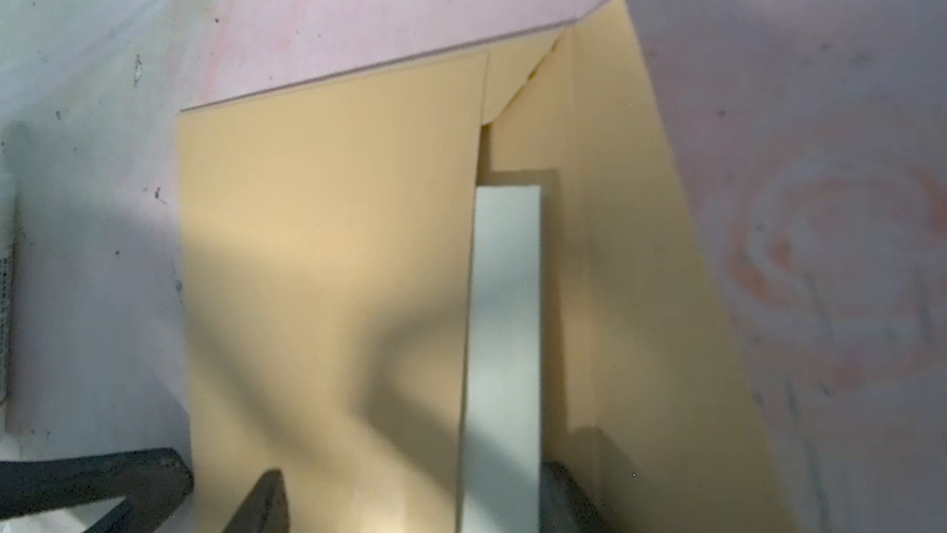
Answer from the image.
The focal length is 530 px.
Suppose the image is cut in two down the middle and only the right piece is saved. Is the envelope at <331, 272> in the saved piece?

no

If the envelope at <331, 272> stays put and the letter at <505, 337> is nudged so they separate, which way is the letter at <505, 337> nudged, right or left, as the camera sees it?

right

